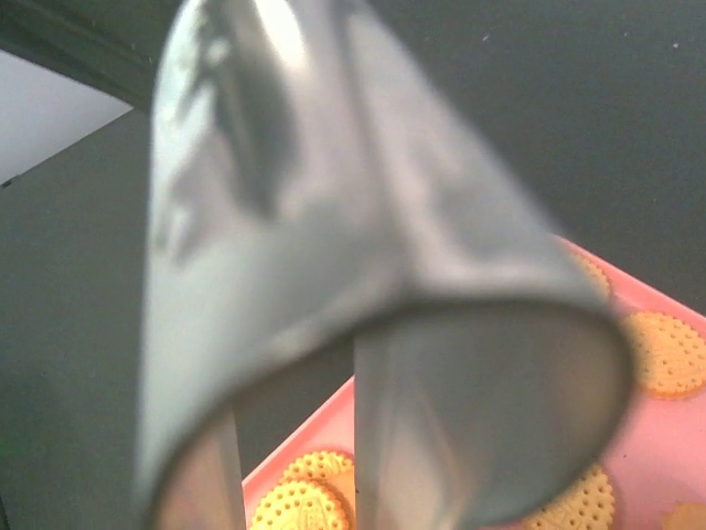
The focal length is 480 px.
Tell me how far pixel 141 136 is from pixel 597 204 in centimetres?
38.9

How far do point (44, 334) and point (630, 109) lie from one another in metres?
0.47

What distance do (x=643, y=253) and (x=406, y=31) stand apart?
31.5cm

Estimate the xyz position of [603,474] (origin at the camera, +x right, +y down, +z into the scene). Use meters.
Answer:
(0.116, 0.097, 0.232)

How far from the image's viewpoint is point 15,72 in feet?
1.44

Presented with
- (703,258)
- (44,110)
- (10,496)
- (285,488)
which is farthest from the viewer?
(44,110)

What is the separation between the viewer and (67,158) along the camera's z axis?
1.420 feet

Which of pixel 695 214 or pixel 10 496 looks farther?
pixel 695 214

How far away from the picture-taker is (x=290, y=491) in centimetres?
22.4

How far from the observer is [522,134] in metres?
0.39

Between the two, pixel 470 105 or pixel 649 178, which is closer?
pixel 649 178

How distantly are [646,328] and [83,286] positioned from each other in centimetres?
36.8

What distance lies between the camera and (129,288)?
335 mm

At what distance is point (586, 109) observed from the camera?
1.295 ft

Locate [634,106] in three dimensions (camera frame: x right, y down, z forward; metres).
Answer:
(0.217, -0.123, 0.391)

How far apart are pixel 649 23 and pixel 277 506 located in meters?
0.50

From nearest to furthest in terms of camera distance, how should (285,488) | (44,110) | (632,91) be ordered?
(285,488) < (632,91) < (44,110)

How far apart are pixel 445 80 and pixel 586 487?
0.34m

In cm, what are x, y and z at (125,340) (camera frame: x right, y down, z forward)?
(-15.5, 5.1, 31.0)

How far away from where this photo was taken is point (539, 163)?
36.6 centimetres

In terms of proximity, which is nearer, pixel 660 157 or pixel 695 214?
pixel 695 214

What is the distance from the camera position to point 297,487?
8.79 inches

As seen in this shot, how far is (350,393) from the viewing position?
0.27m
